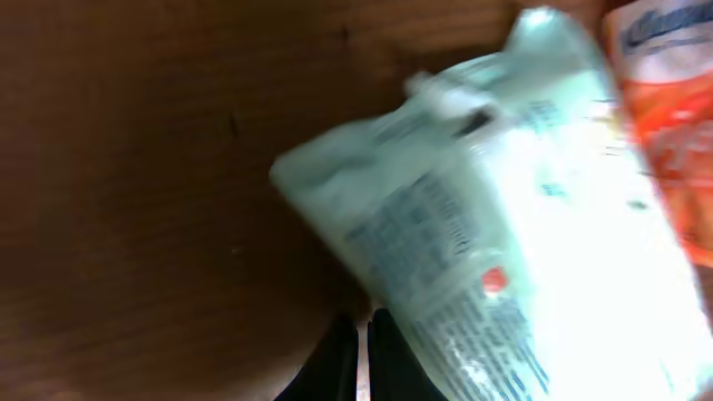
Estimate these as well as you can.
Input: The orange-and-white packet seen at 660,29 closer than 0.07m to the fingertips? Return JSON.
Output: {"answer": false}
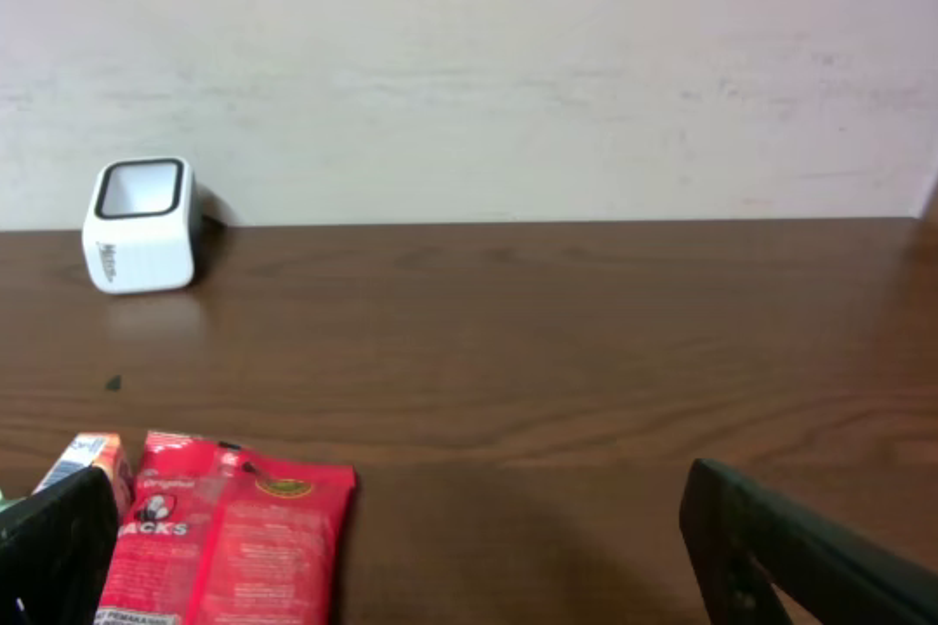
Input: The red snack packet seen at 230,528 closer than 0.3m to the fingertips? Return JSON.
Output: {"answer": true}
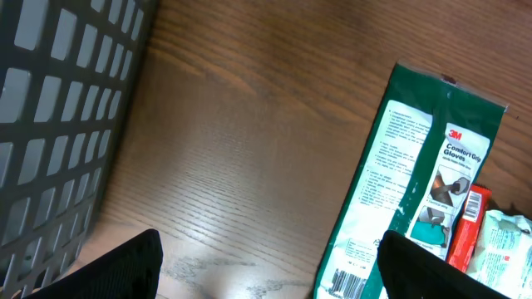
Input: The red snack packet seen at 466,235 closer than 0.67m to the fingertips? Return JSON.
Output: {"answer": true}
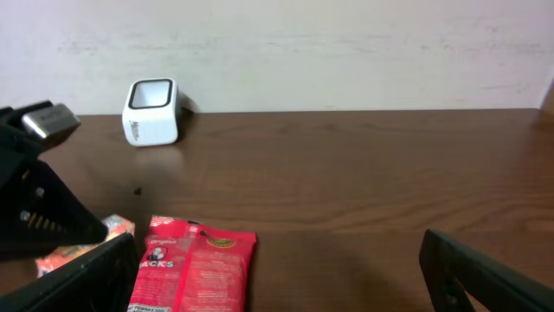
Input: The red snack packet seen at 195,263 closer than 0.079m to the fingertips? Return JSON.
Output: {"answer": false}
